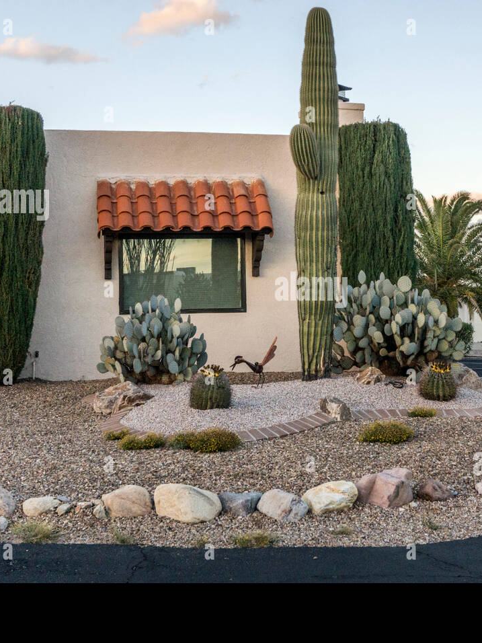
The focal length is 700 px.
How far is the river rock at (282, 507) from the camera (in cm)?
536.7
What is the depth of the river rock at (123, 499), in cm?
538.3
